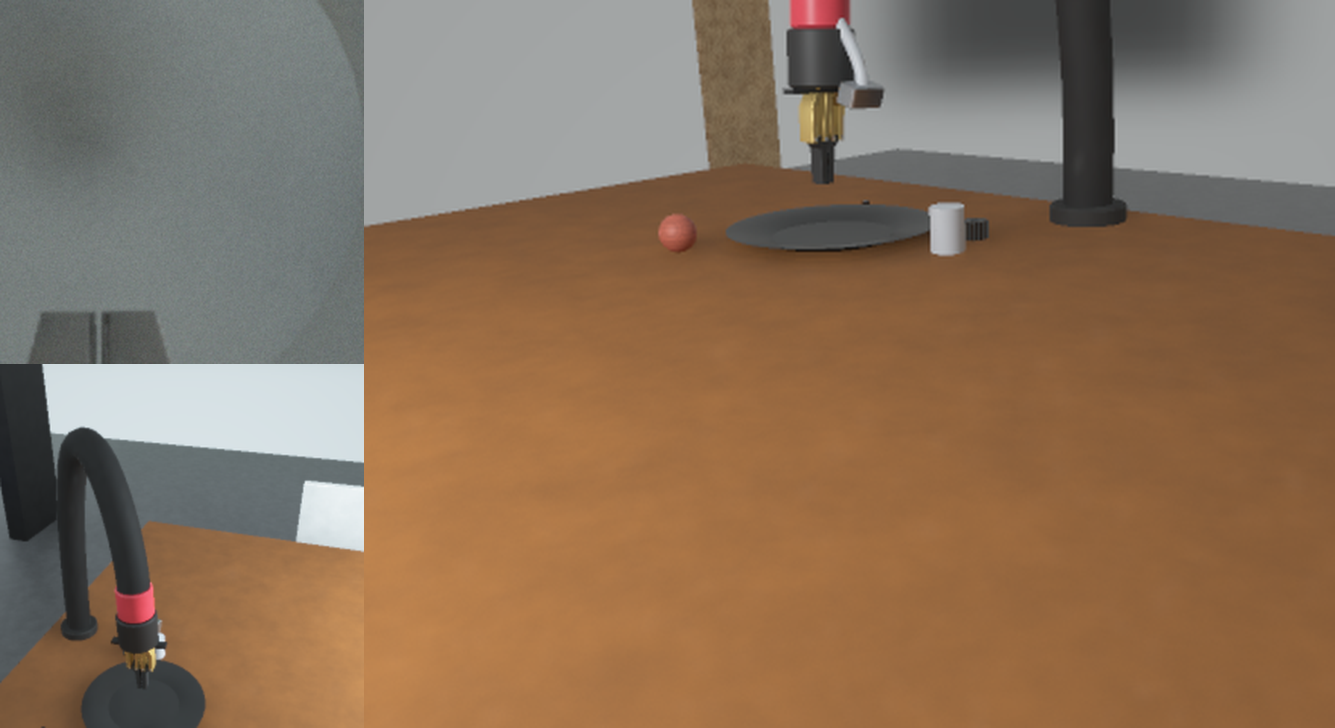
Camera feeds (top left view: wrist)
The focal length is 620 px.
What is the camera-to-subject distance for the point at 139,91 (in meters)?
0.14

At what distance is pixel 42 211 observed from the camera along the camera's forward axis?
0.15 m

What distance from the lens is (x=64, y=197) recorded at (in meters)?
0.15

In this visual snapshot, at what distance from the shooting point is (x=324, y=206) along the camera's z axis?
0.16m

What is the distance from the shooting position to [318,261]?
6.60 inches
